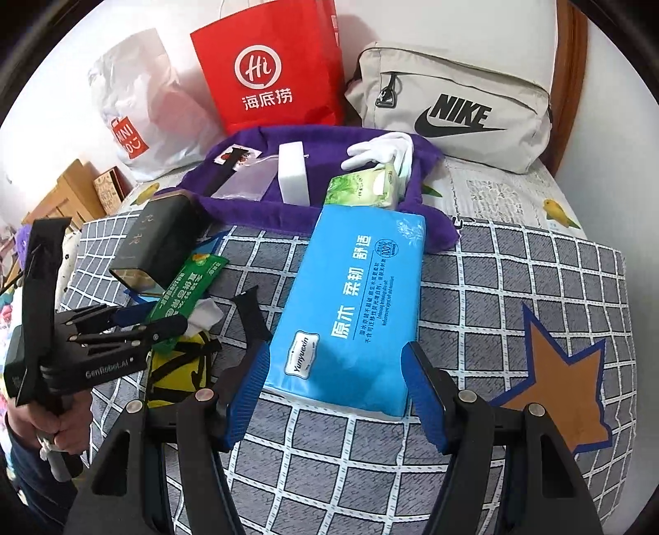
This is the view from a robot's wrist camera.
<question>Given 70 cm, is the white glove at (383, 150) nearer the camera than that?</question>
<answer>yes</answer>
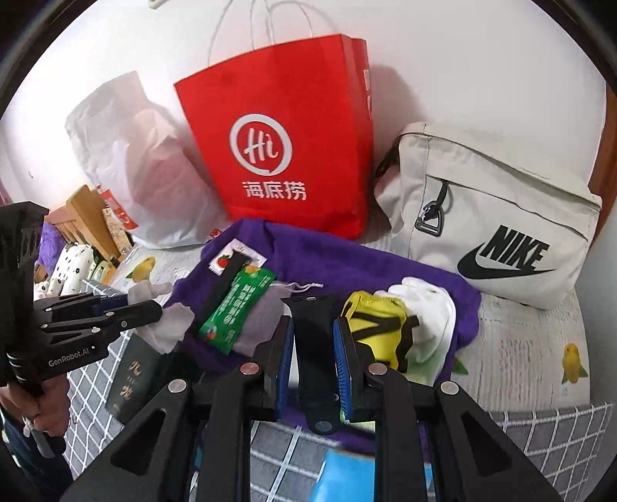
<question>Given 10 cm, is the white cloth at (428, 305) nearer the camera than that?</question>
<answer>no</answer>
